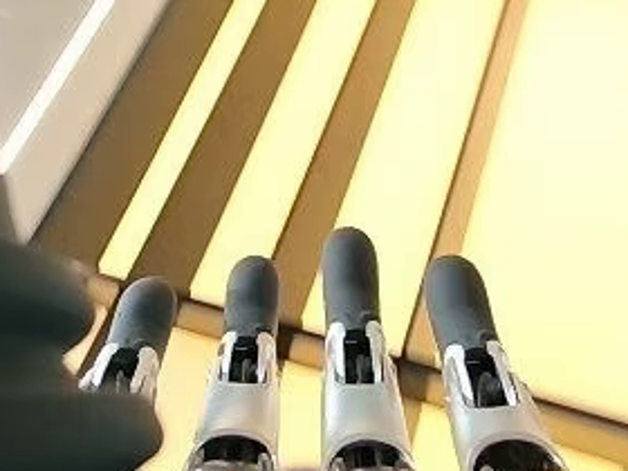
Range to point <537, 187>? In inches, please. Roughly 27.6 in
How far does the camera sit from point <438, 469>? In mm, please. Roughly 603 mm
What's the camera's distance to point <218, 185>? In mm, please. Roughly 847 mm
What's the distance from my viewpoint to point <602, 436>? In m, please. Roughly 0.576 m
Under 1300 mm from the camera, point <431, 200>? Yes
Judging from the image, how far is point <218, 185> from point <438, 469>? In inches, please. Roughly 16.2 in
